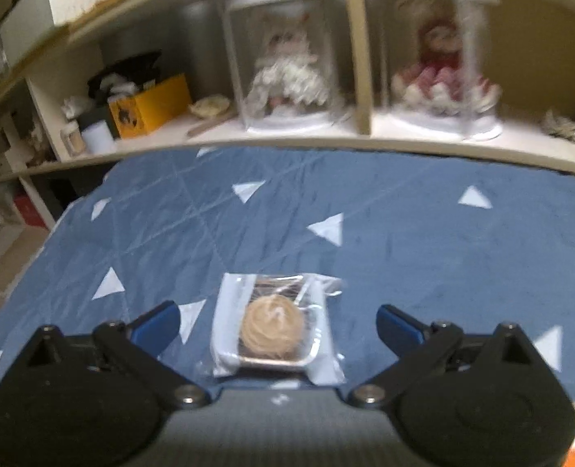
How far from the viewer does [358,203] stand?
0.998 feet

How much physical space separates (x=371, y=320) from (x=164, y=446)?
0.20m

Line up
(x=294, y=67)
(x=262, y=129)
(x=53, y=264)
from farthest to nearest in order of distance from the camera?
(x=262, y=129), (x=294, y=67), (x=53, y=264)

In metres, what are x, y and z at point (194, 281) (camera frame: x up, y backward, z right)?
(-0.044, -0.264, -0.084)

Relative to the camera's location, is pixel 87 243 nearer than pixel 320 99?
Yes

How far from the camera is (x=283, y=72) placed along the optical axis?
390mm

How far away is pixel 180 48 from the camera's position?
0.64m

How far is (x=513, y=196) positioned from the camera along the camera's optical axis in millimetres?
275

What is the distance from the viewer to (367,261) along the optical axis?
255 mm

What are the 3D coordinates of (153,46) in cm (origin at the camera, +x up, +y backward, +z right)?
(50.4, -64.5, -35.4)

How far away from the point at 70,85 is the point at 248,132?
54.6 centimetres

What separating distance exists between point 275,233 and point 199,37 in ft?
2.00

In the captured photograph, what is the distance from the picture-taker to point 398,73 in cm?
39.3

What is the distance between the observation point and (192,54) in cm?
63.9

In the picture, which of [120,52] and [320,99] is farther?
[120,52]

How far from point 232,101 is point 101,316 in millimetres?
491

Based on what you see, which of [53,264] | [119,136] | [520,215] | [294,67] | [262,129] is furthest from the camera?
[119,136]

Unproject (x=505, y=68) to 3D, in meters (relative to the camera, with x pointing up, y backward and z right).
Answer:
(0.329, -0.420, 0.436)

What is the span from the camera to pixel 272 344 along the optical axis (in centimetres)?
19.6

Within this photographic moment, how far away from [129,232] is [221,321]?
0.633ft

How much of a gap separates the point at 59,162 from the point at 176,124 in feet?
1.18

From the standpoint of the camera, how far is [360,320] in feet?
0.72

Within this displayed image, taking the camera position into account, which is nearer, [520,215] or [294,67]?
[520,215]
